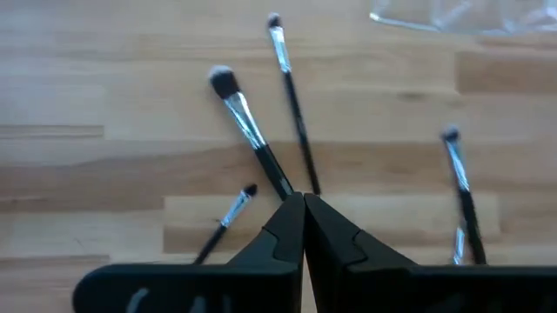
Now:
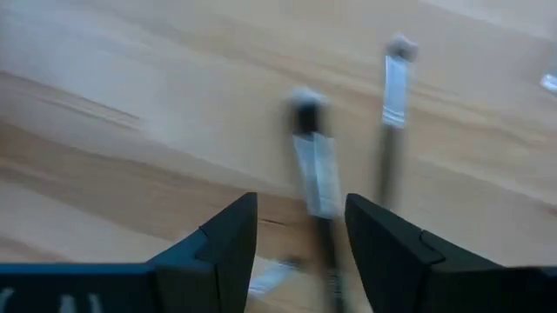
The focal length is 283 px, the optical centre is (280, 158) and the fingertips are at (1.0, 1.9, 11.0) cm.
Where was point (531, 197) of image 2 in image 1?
[392, 92]
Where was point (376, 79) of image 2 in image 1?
[266, 46]
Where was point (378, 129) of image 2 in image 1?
[279, 78]
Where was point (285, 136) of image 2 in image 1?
[216, 102]
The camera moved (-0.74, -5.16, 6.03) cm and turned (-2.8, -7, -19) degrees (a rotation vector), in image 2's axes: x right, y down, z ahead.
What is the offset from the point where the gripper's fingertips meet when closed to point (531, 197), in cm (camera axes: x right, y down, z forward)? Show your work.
Same point in image 1: (392, 92)
Lens distortion: small
Without the rotation = (392, 92) rotated by (2.8, 7, 19) degrees = (454, 122)
Shift in x = 454 − 531 = -77 px
Pixels from centre = 454 − 280 = 174 px
Depth = (focal length × move right − pixels from centre × move ahead) ÷ shift = (283 × (-0.74) − 174 × 6.03) ÷ (-77) = (-209.42 − 1049.22) ÷ (-77) = -1258.64 ÷ (-77) = 16.3 cm
Right of the camera ≈ 14.7 cm
Down from the camera ≈ 2.3 cm
Offset = (right, down, depth) − fingertips = (14.7, 2.3, 16.3) − (1.0, 1.9, 11.0) = (13.7, 0.4, 5.3) cm
Between the fingers? no
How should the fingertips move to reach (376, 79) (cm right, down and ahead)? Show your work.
Same point in image 1: (266, 46)
Lens distortion: small
Without the rotation = (266, 46) rotated by (2.8, 7, 19) degrees = (341, 36)
Shift in y = 36 − 79 = -43 px
Pixels from centre = 36 − 158 = -122 px
Depth = (focal length × move down − pixels from centre × move ahead) ÷ shift = (283 × (-5.16) − (-122) × 6.03) ÷ (-43) = (-1460.28 − (-735.66)) ÷ (-43) = -724.62 ÷ (-43) = 16.9 cm
Right of the camera = (x − centre x) × depth ÷ focal length = (376 − 280) × 16.9 ÷ 283 = 5.7 cm
Down from the camera = (y − centre y) × depth ÷ focal length = (79 − 158) × 16.9 ÷ 283 = -4.7 cm
Offset = (right, down, depth) − fingertips = (5.7, -4.7, 16.9) − (1.0, 1.9, 11.0) = (4.7, -6.6, 5.9) cm
Between the fingers? no
